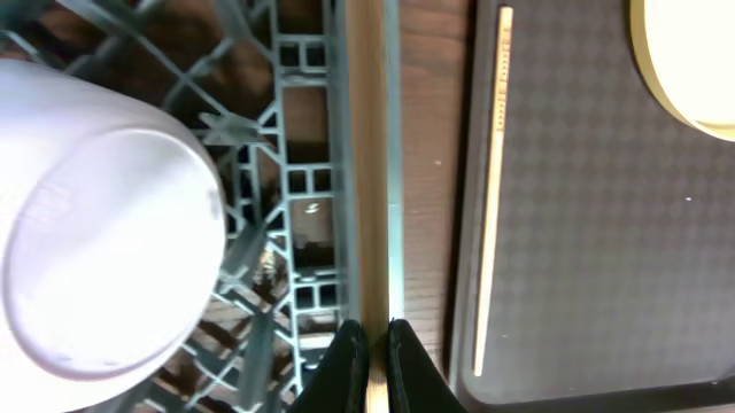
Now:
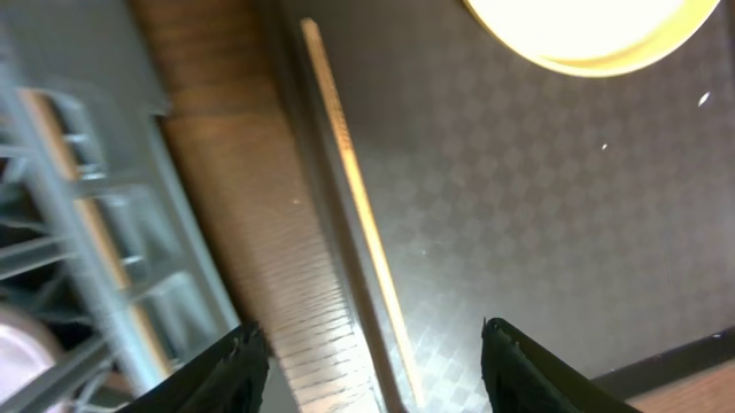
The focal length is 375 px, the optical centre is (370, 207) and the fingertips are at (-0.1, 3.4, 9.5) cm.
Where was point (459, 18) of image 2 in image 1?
[621, 52]
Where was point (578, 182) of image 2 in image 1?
[658, 222]
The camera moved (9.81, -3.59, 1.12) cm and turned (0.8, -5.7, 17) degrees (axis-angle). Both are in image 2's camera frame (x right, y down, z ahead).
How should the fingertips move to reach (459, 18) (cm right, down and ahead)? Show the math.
In image 1: (621, 52)
Lens distortion: small
Corrected for the turn = (621, 52) rotated by (-0.8, 5.7, -17) degrees = (615, -29)
Shift in x = 615 - 459 = 156 px
Pixels from centre = 615 - 370 = 245 px
Depth = (focal length · move right - pixels from centre · move ahead) / shift = (375 · 9.81 - 245 · 1.12) / 156 = (3678.75 - 274.4) / 156 = 3404.35 / 156 = 21.8 cm
Right of the camera = (x - centre x) · depth / focal length = (459 - 370) · 21.8 / 375 = 5.2 cm
Down from the camera = (y - centre y) · depth / focal length = (18 - 207) · 21.8 / 375 = -11.0 cm
From the fingertips = (right, down, depth) - fingertips = (5.2, -11.0, 21.8) - (-0.1, 3.4, 9.5) = (5.3, -14.4, 12.3) cm
Between the fingers? no
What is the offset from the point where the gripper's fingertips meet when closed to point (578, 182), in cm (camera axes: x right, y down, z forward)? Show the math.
In image 1: (658, 222)
Lens distortion: small
Corrected for the turn = (658, 222) rotated by (-0.8, 5.7, -17) degrees = (713, 131)
Shift in x = 713 - 578 = 135 px
Pixels from centre = 713 - 370 = 343 px
Depth = (focal length · move right - pixels from centre · move ahead) / shift = (375 · 9.81 - 343 · 1.12) / 135 = (3678.75 - 384.16) / 135 = 3294.59 / 135 = 24.4 cm
Right of the camera ≈ 13.7 cm
Down from the camera ≈ -1.6 cm
From the fingertips = (right, down, depth) - fingertips = (13.7, -1.6, 24.4) - (-0.1, 3.4, 9.5) = (13.8, -5.0, 14.9) cm
Between the fingers? no
